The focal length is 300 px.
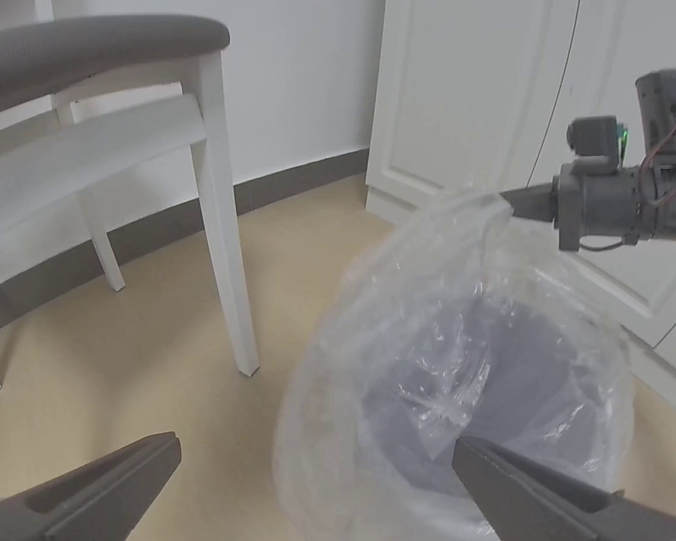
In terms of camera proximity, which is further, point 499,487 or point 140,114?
point 140,114

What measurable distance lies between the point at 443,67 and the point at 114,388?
85.6 centimetres

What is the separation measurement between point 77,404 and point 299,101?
0.871m

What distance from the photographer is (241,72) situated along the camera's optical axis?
625 millimetres

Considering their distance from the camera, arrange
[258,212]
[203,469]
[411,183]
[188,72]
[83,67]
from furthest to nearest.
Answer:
[258,212], [411,183], [203,469], [188,72], [83,67]

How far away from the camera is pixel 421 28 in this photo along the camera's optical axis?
1.772ft

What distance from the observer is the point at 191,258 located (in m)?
0.660

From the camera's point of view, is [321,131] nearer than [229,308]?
No

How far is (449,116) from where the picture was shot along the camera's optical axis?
0.598 metres

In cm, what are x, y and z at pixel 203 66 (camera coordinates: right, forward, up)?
(-9.9, 19.5, 15.8)

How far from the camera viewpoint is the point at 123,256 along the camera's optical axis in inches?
23.98

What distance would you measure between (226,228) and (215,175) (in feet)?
0.184

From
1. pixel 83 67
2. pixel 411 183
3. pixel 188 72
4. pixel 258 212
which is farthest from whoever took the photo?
pixel 258 212

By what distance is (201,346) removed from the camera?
1.559 feet

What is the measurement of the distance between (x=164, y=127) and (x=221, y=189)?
0.083m

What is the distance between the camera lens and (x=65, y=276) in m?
0.515

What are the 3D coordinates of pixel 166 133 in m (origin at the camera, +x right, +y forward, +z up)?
(-0.124, 0.192, 0.103)

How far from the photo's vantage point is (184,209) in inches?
27.15

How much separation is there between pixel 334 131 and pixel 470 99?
1.622ft

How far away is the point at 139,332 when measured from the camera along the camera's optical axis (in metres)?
0.480

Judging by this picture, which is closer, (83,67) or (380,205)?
(83,67)

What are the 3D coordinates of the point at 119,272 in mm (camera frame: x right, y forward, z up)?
(-459, 545, 1)

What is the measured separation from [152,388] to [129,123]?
1.310 ft
